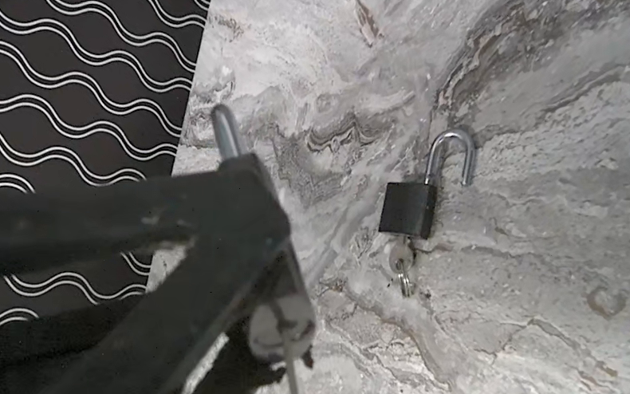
(1) Please report the distance between the lens and the key at x=402, y=257. In inches, please. A rough figure will do. Tell me briefly.
Solution: Seen from the camera, the key at x=402, y=257 lies at a depth of 12 in.
(2) how far away is the spot at pixel x=145, y=384 from the camera in this shot
In inches, please. A rough figure will do. Tell me briefly.
Solution: The spot at pixel x=145, y=384 lies at roughly 3 in from the camera.
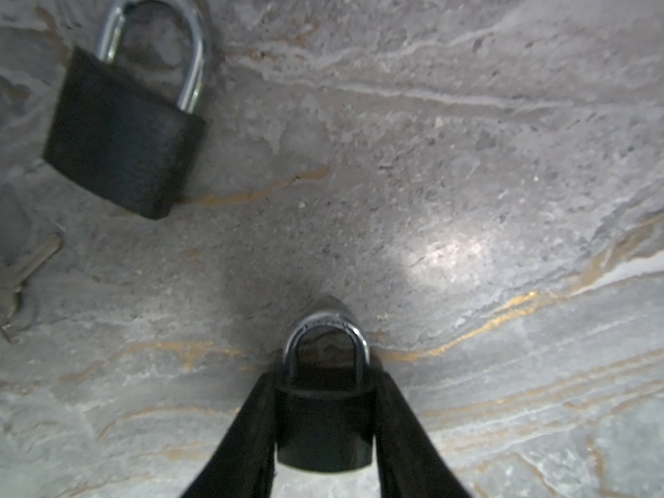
(3) Please report the distance between the lens and the padlock at x=325, y=434. In inches, please. A rough figure will do. Tell me briefly.
Solution: Seen from the camera, the padlock at x=325, y=434 lies at a depth of 3 in.
(4) how far away is the spot at pixel x=347, y=293 from the camera in this shot
In inches, please. A rough figure will do. Tell me briefly.
Solution: The spot at pixel x=347, y=293 lies at roughly 4 in from the camera.
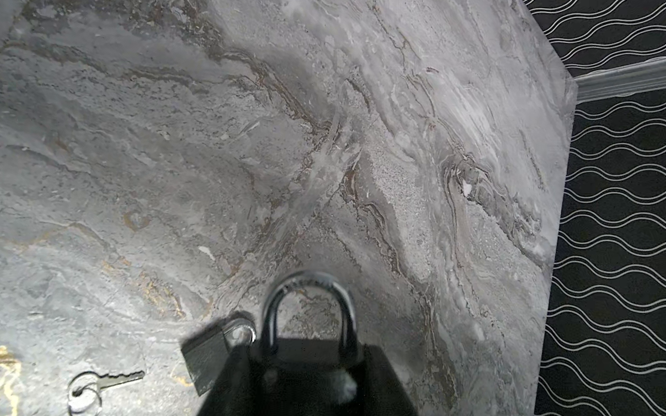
(5) Please report the distance between the lens and the spot at pixel x=649, y=317. In inches, please. A rough figure will do. Tell me briefly.
Solution: Seen from the camera, the spot at pixel x=649, y=317 lies at a depth of 21 in.
(6) how far away is the round black padlock at x=302, y=414 from the camera in this shot
In inches, please. A rough figure will do. Tell me briefly.
Solution: The round black padlock at x=302, y=414 lies at roughly 3 in from the camera.
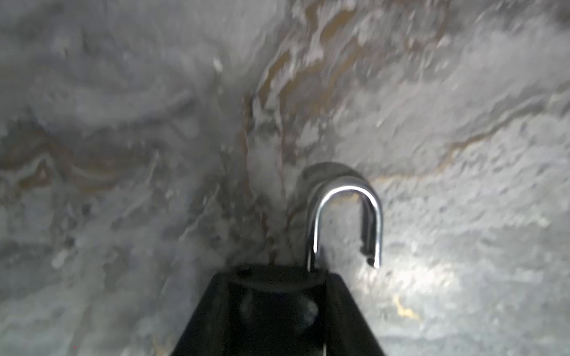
(7) Please report the distance between the lens and the padlock at x=277, y=316. In inches, please. A rough figure will do. Tell me briefly.
Solution: Seen from the camera, the padlock at x=277, y=316 lies at a depth of 4 in.
(8) how far away is the tabletop at x=63, y=77 from the camera in this shot
In inches, please. A rough figure will do. Tell me briefly.
Solution: The tabletop at x=63, y=77 lies at roughly 3 in from the camera.
